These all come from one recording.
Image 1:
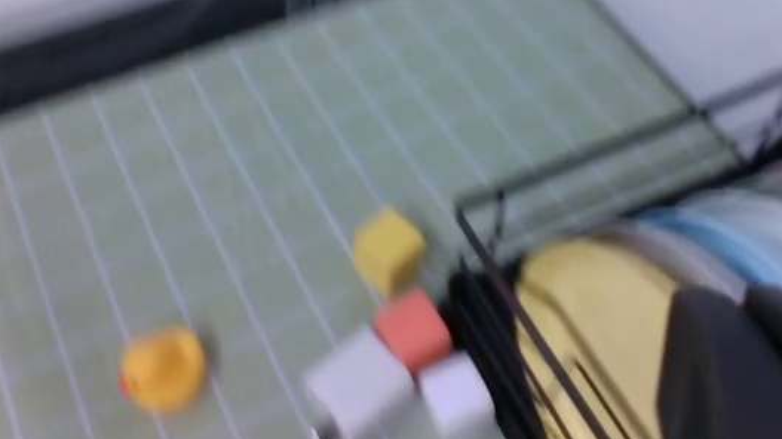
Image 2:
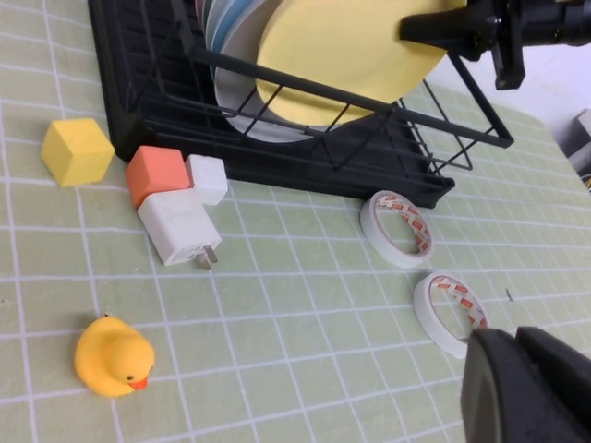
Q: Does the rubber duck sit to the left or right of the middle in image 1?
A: left
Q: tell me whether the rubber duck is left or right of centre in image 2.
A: left
